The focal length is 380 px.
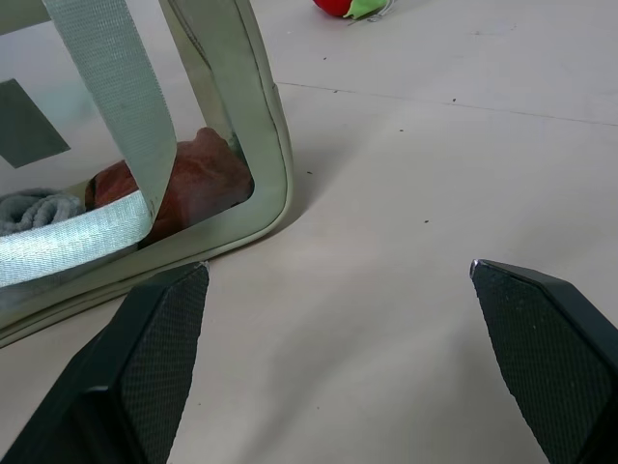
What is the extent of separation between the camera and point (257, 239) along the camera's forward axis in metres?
0.205

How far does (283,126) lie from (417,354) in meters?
0.116

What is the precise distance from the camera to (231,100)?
0.559ft

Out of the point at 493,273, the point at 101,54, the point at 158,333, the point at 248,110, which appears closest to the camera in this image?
the point at 158,333

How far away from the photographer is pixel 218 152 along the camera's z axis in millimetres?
201

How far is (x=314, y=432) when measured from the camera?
0.133 metres

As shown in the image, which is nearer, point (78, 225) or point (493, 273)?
point (493, 273)

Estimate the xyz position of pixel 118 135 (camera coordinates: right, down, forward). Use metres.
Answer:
(-0.073, -0.038, 0.150)

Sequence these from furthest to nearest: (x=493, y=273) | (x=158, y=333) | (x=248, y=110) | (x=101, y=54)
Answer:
(x=248, y=110)
(x=101, y=54)
(x=493, y=273)
(x=158, y=333)

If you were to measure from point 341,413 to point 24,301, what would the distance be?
0.165 metres

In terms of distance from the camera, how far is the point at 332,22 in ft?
1.338

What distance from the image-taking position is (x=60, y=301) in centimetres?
19.4

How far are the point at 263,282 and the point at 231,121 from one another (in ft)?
0.253

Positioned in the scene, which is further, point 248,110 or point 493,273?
point 248,110

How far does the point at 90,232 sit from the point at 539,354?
167 mm

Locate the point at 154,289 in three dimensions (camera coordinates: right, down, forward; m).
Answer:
(-0.029, 0.011, 0.076)

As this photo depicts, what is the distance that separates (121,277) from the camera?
19.6 cm

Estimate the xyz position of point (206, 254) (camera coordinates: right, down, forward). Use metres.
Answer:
(-0.051, 0.012, 0.202)

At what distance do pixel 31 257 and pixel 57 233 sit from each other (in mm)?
14

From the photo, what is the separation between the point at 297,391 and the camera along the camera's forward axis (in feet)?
0.472

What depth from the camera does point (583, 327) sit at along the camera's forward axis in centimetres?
6.4

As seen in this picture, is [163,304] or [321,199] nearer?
[163,304]
